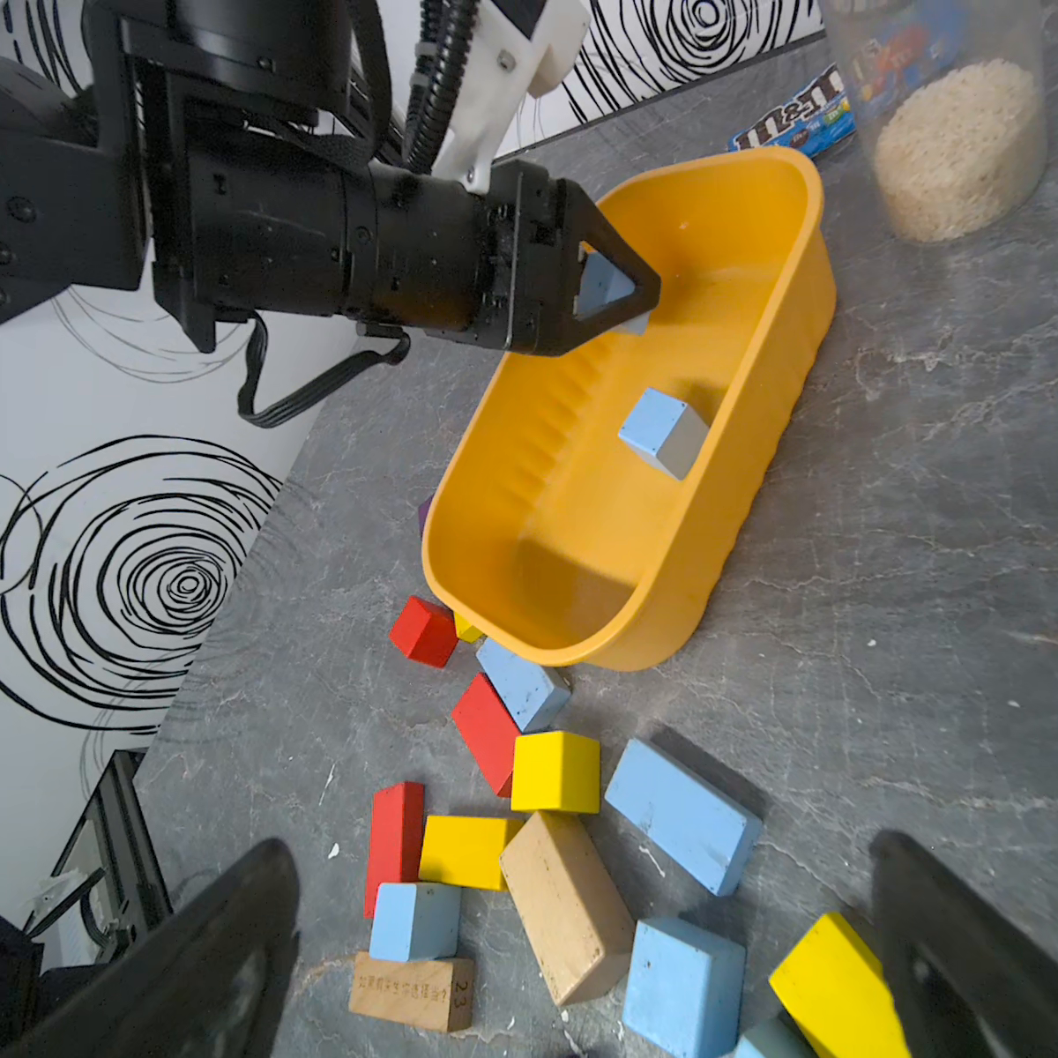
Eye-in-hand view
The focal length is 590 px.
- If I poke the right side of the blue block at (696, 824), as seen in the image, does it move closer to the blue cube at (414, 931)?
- yes
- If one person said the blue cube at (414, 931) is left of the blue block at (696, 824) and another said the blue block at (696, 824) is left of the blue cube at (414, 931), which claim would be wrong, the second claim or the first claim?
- the second claim
